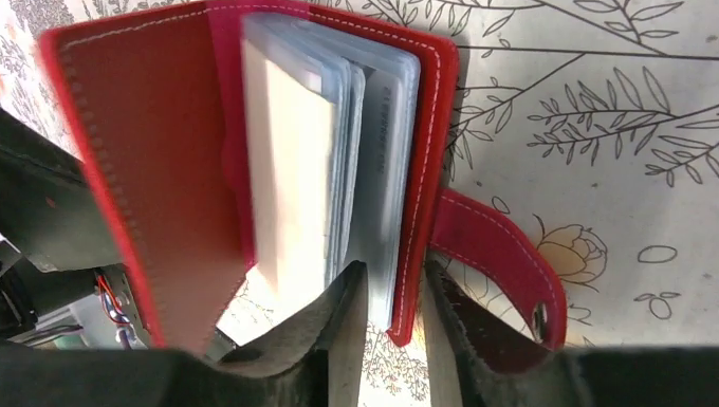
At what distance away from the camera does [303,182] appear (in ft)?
0.46

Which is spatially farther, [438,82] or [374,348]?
[374,348]

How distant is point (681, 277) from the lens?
0.10m

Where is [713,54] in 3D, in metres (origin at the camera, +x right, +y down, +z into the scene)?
(0.065, -0.027, 0.079)

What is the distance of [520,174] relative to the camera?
115 millimetres

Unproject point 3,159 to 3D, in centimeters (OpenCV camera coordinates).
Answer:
(-10.6, -1.3, 14.5)

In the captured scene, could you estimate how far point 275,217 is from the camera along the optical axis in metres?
0.16

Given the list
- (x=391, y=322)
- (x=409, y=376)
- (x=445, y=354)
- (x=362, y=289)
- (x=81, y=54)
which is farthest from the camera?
(x=409, y=376)

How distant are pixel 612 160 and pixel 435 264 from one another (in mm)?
57

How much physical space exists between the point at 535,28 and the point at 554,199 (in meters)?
0.04

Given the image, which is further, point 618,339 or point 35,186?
point 35,186

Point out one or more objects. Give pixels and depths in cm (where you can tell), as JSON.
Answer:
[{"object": "strap", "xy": [495, 256], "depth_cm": 12.5}, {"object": "clear sleeves", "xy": [372, 134]}, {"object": "pale card", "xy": [283, 166], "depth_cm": 14.8}]

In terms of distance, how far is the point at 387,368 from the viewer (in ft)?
0.62

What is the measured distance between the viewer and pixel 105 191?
0.395ft

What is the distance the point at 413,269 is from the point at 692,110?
8.4 cm

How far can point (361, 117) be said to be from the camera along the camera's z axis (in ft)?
0.42

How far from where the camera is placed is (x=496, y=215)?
12.3 centimetres
